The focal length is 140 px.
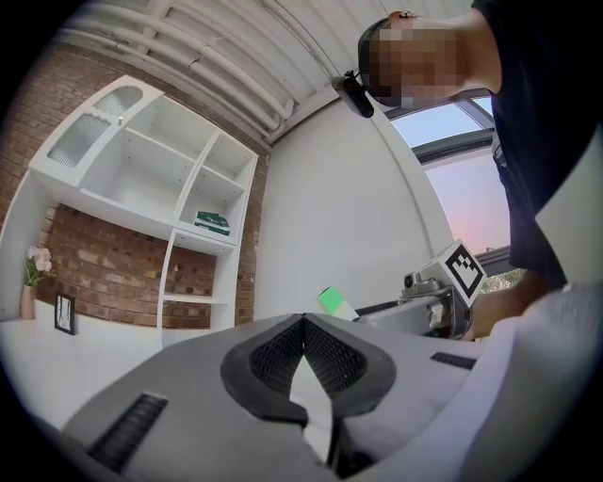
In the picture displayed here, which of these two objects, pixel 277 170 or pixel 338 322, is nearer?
pixel 338 322

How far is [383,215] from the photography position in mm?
628

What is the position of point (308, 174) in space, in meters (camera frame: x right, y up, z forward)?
(0.037, 0.511, 1.036)

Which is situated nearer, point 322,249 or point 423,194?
point 423,194

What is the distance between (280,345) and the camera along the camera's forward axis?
0.243 feet

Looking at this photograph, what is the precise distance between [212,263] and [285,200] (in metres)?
0.71

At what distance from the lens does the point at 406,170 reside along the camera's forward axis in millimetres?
594

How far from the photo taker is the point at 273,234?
3.513 feet

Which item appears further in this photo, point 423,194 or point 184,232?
point 423,194

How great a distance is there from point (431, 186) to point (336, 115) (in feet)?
3.76

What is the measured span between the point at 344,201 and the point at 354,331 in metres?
0.79

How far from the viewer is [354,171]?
79.5cm

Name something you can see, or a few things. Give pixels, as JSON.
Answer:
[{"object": "packet", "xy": [332, 302]}]

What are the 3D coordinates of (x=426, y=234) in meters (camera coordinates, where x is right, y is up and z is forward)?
(0.513, 0.024, 0.488)

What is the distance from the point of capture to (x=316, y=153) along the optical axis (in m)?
1.06

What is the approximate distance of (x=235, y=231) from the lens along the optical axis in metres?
0.70

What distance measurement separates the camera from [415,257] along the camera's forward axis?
1.635 feet

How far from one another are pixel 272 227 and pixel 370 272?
0.79 m
